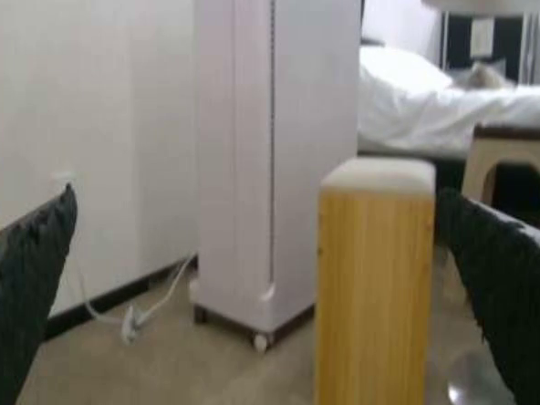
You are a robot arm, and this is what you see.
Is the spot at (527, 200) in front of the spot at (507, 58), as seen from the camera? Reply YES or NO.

YES.

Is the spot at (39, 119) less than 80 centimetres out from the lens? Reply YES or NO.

NO.

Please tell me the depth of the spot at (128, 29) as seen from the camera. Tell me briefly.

150 centimetres.

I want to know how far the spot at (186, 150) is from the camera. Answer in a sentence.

It's 179 centimetres away.

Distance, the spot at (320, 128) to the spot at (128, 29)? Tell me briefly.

Roughly 71 centimetres in a straight line.

